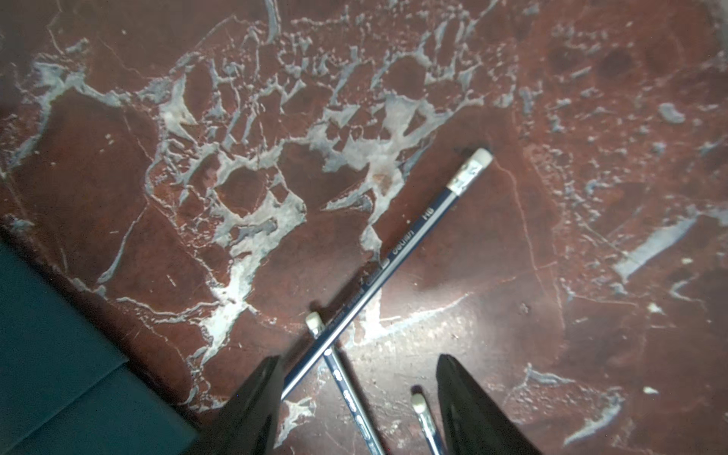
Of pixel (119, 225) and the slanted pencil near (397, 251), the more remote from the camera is pixel (119, 225).
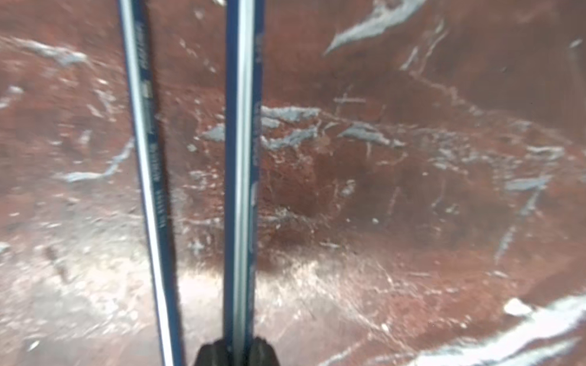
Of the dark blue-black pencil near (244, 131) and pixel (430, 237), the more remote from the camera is pixel (430, 237).
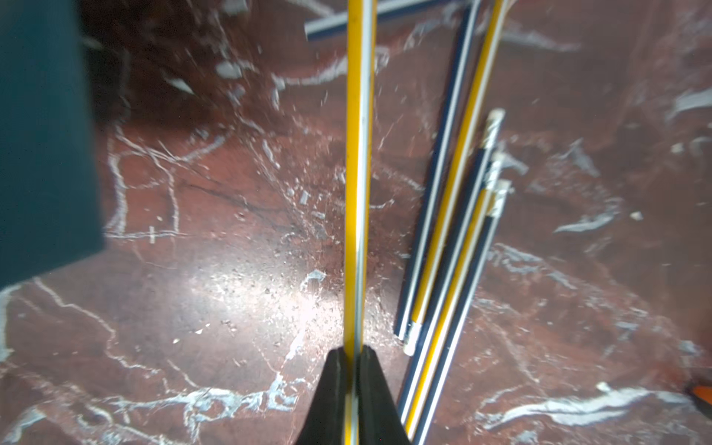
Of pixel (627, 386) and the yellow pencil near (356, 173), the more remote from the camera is pixel (627, 386).
